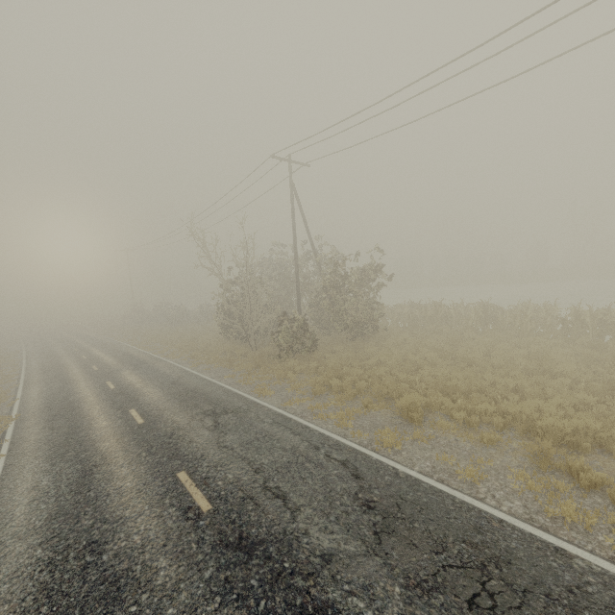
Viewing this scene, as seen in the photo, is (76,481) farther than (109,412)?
No

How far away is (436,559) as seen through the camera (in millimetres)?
4559

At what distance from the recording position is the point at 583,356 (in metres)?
11.7

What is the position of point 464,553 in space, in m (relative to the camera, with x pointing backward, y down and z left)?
(-4.61, 3.70, -2.36)

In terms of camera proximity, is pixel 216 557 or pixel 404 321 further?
pixel 404 321

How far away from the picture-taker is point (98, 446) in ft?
30.6

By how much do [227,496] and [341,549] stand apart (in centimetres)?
269

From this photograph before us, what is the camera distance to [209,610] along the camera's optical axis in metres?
4.20

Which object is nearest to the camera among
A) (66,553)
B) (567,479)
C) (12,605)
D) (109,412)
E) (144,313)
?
(12,605)

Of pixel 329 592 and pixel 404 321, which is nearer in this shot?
pixel 329 592

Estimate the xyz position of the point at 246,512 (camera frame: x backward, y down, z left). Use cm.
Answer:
(-589, 393, 117)

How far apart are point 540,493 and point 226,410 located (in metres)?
8.87

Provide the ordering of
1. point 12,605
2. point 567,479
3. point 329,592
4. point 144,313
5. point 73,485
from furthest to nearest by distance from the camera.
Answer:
point 144,313 → point 73,485 → point 567,479 → point 12,605 → point 329,592

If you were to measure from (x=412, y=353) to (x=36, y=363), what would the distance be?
28.6m

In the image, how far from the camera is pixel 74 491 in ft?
23.9

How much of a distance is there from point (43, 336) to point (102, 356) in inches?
1223

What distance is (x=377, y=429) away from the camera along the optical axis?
8883 mm

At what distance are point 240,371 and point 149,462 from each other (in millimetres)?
8284

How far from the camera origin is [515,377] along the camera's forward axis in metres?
10.7

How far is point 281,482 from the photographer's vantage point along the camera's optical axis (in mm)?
6648

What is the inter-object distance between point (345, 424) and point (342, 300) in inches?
399

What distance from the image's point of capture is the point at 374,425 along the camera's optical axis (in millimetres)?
9109
